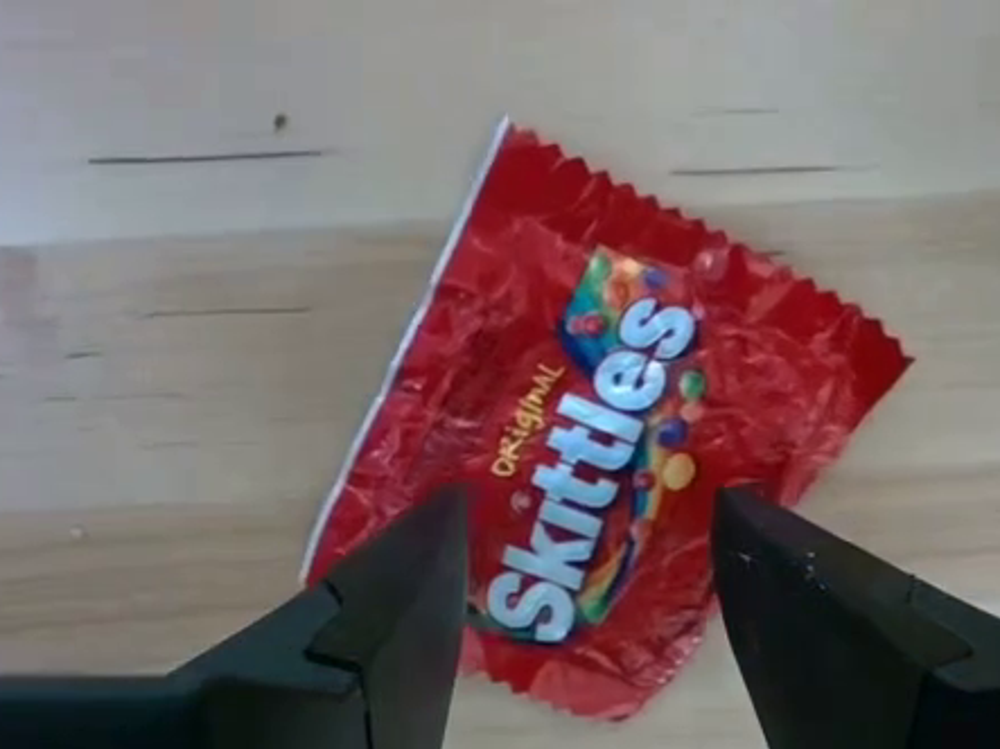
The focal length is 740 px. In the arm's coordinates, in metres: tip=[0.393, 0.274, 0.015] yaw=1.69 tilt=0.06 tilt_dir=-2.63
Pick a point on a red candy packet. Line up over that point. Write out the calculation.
Red candy packet: pixel (590, 474)
Going straight down, the gripper lands at: (609, 509)
Offset right in the image ≈ -0.003 m
Offset up in the image ≈ 0.005 m
Image right, in the arm's axes = (cos(yaw), sin(yaw)) = (cos(1.69), sin(1.69)) = (-0.119, 0.993)
Image up, in the arm's axes = (-sin(yaw), cos(yaw)) = (-0.993, -0.119)
Move = offset right · image right + offset up · image up = -0.003 · (-0.119, 0.993) + 0.005 · (-0.993, -0.119) = (-0.005, -0.004) m
Target = tip + move = (0.393, 0.274) + (-0.005, -0.004) = (0.388, 0.270) m
Length of the move = √((-0.005)² + (-0.004)²) = 0.006 m
Lined up already (within 0.02 m)? 0.006 < 0.02, so yes
